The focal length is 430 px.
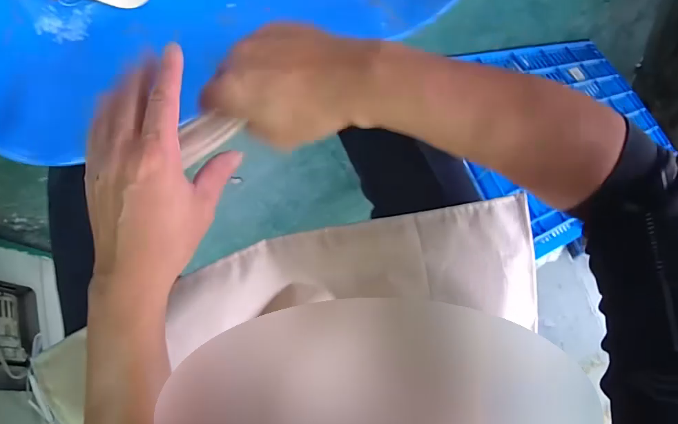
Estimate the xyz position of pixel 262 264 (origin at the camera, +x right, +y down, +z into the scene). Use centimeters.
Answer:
(-7.3, 5.1, 40.5)

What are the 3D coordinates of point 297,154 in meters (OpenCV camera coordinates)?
(-0.091, -0.127, 0.928)

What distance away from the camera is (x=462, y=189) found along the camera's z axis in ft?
1.372

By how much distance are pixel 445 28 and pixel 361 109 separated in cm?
59.8

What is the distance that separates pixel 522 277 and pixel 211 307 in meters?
0.294

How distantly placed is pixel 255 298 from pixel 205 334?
0.060 metres

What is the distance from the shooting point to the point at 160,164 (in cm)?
24.2

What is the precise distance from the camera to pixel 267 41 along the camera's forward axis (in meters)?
0.274

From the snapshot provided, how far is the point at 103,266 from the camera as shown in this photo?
0.247 metres

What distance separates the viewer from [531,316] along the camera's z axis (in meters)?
0.389

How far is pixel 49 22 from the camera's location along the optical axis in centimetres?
39.3

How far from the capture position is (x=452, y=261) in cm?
37.7

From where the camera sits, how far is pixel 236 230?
3.628ft

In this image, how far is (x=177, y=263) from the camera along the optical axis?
0.265 m

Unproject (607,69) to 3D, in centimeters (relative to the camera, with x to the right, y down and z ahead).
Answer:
(74.3, -34.5, 93.7)
